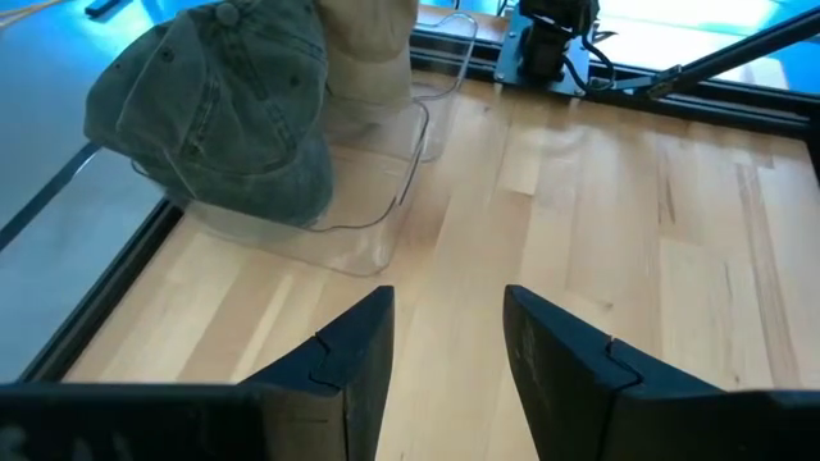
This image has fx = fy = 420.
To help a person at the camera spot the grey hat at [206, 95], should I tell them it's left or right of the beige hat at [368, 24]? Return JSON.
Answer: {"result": "left"}
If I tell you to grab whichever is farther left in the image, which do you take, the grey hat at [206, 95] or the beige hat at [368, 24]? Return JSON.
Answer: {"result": "the grey hat"}
